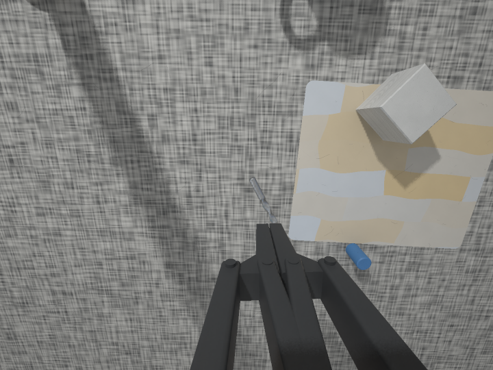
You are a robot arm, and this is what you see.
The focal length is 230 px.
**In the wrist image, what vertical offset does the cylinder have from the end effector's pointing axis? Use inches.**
Down 4.3 inches.

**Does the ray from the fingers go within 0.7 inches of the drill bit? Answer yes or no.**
No.

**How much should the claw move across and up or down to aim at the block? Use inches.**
Right 6.0 inches, up 3.2 inches.

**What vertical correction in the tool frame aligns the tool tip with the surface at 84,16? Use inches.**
Up 7.2 inches.

